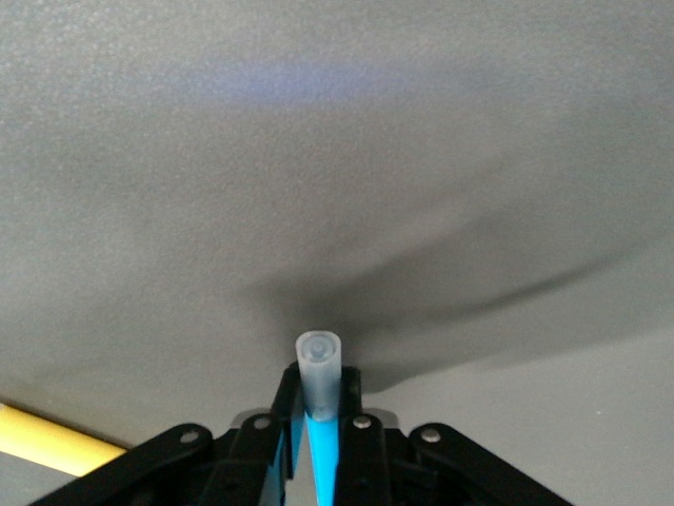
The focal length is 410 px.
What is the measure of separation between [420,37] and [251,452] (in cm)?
10.5

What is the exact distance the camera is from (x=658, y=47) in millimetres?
89

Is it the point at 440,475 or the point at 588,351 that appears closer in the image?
the point at 440,475

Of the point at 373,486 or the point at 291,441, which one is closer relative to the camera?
the point at 373,486

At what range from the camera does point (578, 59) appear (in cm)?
9.0

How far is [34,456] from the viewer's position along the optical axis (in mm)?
171

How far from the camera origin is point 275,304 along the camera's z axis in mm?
134

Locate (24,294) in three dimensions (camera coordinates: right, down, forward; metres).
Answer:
(-0.103, 0.013, 0.131)

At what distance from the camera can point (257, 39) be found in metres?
0.088

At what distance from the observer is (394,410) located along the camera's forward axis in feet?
0.559

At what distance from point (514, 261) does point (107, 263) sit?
0.124 m

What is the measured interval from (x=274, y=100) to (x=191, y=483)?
0.327ft

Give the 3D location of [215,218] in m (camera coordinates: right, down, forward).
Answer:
(-0.035, -0.010, 0.114)

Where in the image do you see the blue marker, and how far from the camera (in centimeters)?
[321, 443], 15.3 centimeters

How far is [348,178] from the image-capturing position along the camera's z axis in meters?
0.107

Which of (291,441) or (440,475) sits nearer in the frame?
(440,475)

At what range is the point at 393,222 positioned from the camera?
11.6 centimetres

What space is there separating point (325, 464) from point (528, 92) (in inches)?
5.66
